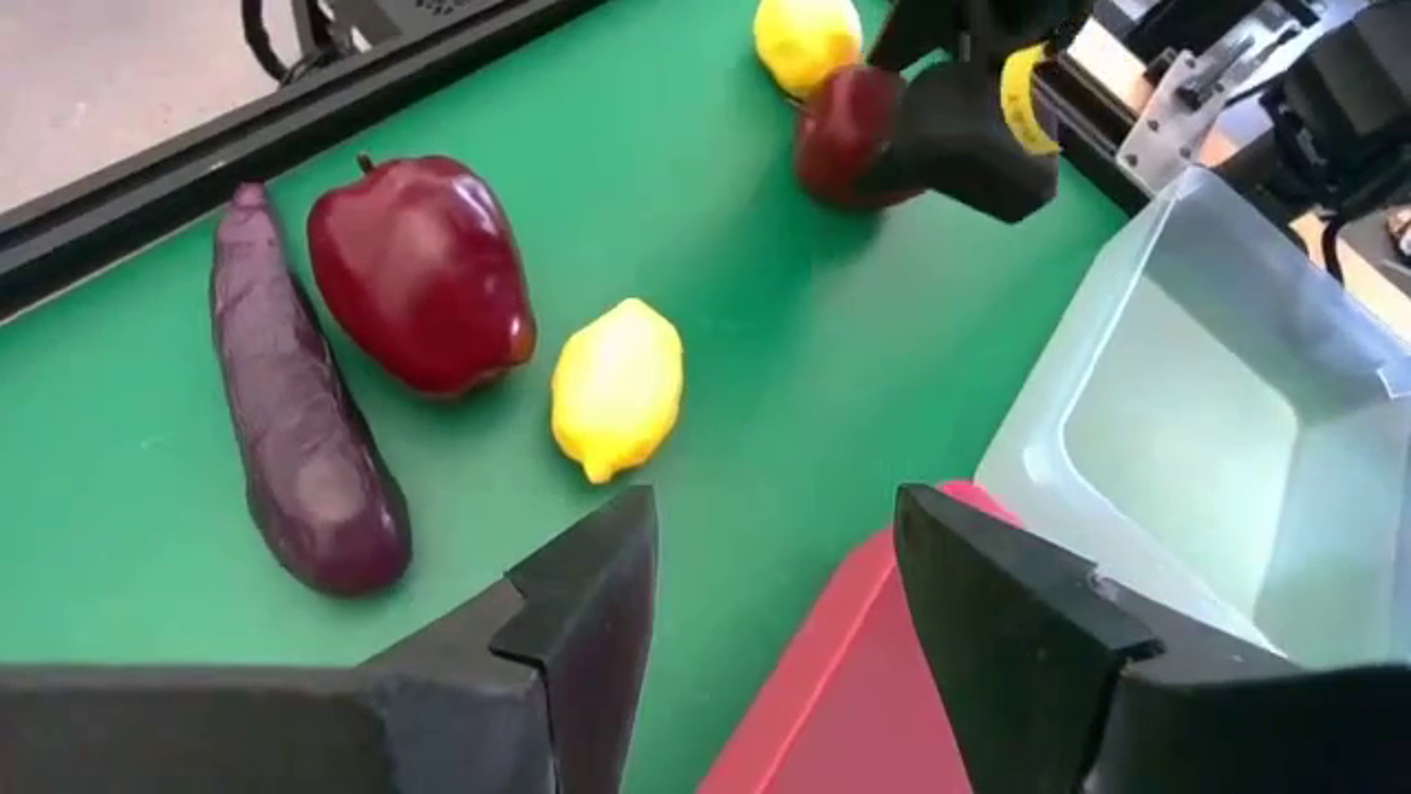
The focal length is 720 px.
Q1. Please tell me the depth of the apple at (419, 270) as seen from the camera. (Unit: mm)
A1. ~228 mm.

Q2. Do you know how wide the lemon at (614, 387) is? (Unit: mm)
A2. ~62 mm.

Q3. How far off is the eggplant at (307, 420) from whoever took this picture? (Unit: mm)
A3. ~218 mm.

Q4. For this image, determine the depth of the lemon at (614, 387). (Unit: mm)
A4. ~253 mm.

